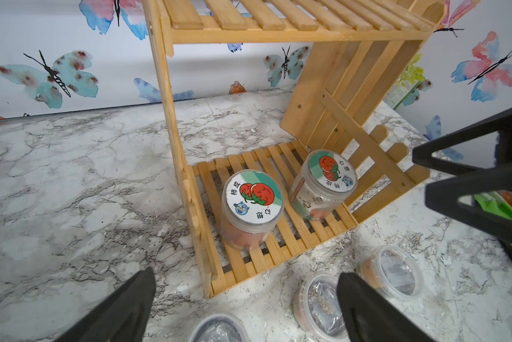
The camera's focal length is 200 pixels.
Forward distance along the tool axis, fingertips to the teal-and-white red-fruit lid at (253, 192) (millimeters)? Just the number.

158

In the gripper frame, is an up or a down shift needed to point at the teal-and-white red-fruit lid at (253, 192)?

down

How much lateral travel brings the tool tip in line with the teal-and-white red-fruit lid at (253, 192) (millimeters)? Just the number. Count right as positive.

+11

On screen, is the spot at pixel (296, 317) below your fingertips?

yes

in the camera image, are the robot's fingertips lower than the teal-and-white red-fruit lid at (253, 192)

yes

